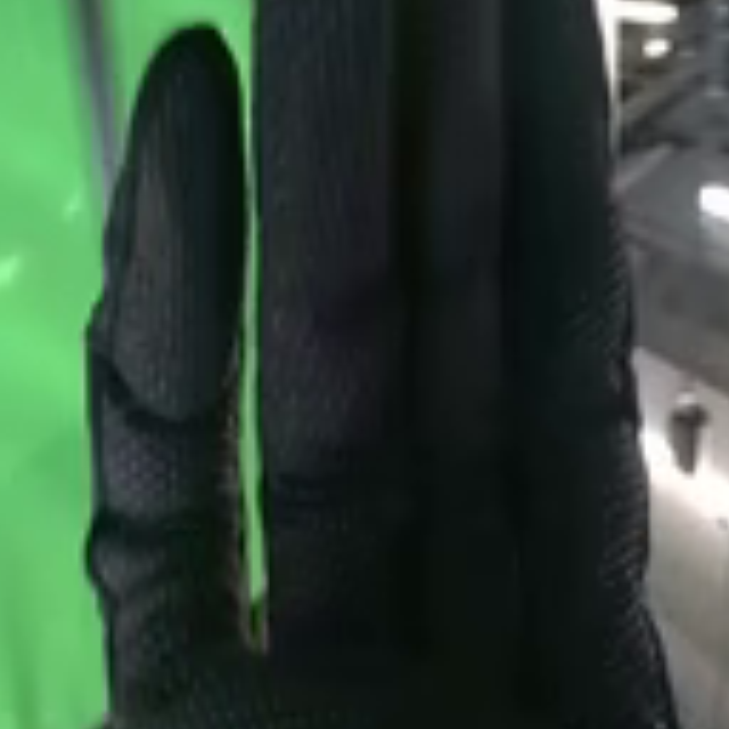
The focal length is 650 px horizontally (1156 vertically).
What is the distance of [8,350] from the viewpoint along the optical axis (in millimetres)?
1043

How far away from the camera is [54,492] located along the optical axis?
111.3 centimetres

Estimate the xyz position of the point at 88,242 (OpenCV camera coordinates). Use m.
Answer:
(-0.463, -0.116, 1.089)

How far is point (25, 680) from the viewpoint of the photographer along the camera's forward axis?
1.136m

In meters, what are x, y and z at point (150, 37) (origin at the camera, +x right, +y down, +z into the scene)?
(-0.358, -0.310, 1.084)

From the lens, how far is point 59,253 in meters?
1.065

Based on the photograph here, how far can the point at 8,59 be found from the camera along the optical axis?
98.4cm

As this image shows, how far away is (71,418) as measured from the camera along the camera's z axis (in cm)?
111.2

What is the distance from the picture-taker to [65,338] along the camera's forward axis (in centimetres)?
108.8

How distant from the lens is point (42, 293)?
1.058 m

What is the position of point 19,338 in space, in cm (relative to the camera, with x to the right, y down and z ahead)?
(-55.6, -2.4, 105.0)

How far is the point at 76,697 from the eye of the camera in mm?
1184
